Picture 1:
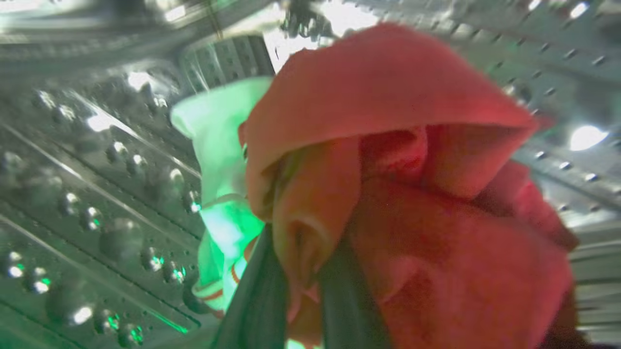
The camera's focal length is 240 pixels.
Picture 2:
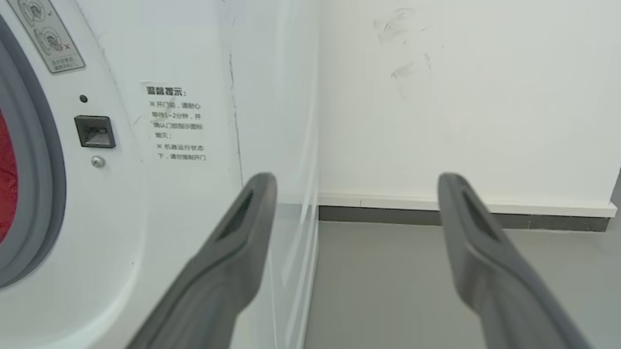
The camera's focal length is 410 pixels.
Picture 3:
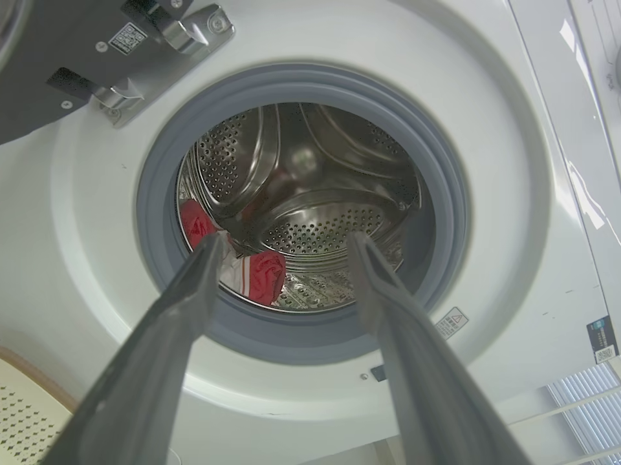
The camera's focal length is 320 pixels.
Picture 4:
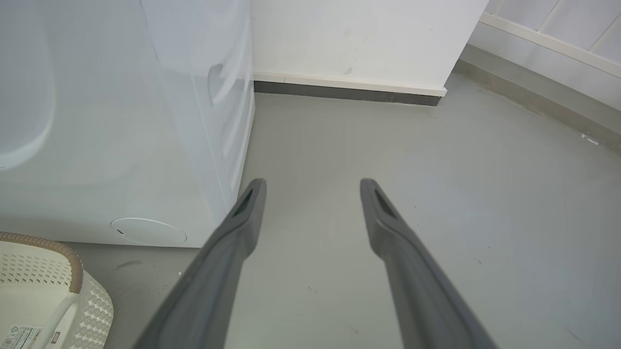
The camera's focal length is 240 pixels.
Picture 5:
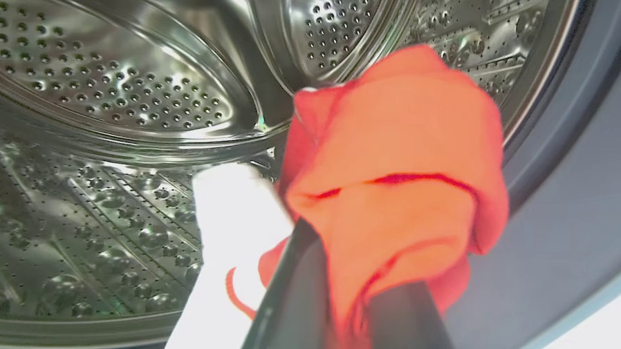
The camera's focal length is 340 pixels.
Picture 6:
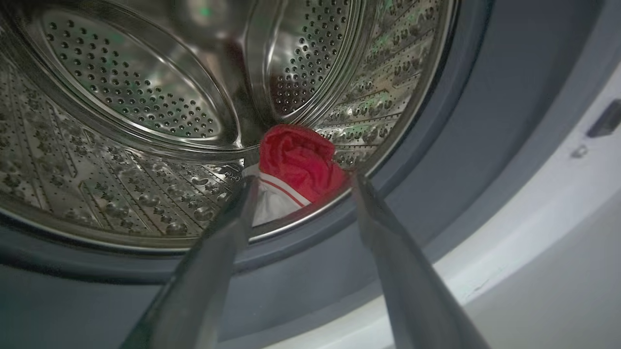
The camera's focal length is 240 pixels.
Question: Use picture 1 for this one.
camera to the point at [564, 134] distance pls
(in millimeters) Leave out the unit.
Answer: 208

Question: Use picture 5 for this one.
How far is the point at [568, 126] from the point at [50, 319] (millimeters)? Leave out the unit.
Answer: 286

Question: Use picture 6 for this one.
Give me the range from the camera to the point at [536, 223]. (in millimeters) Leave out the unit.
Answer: 181

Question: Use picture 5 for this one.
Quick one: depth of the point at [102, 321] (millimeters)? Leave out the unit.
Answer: 206

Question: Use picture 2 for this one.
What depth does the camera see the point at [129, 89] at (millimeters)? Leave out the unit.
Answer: 248

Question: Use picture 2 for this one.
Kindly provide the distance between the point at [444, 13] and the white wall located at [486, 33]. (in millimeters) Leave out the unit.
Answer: 97

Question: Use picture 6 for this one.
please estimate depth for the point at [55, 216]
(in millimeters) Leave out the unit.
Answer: 170

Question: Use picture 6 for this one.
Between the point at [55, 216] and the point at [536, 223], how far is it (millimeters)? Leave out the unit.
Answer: 369

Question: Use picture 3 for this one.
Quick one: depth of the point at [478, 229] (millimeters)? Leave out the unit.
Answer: 329

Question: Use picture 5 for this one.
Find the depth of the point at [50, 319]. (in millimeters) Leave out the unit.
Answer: 189

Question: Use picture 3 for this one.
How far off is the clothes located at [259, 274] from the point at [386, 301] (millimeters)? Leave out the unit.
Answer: 493

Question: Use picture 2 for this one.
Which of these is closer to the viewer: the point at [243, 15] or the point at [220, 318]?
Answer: point at [220, 318]

